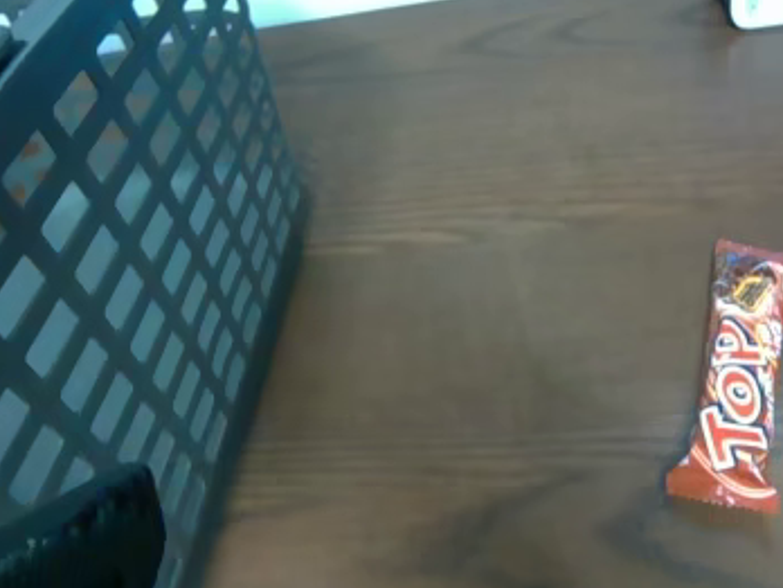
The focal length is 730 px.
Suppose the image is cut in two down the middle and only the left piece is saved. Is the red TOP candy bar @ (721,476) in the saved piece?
no
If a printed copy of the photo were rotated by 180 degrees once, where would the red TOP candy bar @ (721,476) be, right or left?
left
